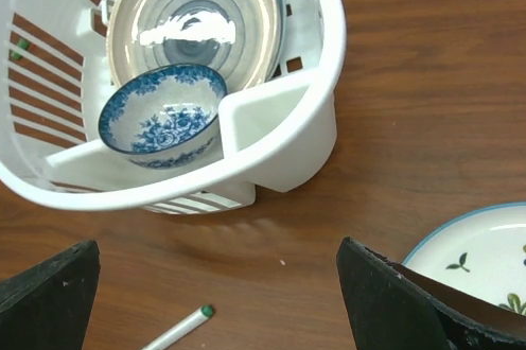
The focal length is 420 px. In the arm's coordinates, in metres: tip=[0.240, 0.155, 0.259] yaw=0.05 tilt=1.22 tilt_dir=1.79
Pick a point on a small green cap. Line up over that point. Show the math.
Small green cap: pixel (23, 45)
Going straight down, the gripper lands at: (338, 297)
Offset right in the image ≈ -0.288 m
Offset up in the image ≈ 0.264 m
Image right, in the arm's axes = (cos(yaw), sin(yaw)) = (cos(0.05), sin(0.05)) = (0.999, 0.050)
Image up, in the arm's axes = (-sin(yaw), cos(yaw)) = (-0.050, 0.999)
Move = offset right × image right + offset up × image up = -0.288 × (0.999, 0.050) + 0.264 × (-0.050, 0.999) = (-0.301, 0.249) m
New position = tip + move = (0.240, 0.155) + (-0.301, 0.249) = (-0.061, 0.404) m
Distance to move = √((-0.301)² + 0.249²) = 0.391 m
Lined up to begin with (within 0.02 m)? 0.391 ≥ 0.02, so no
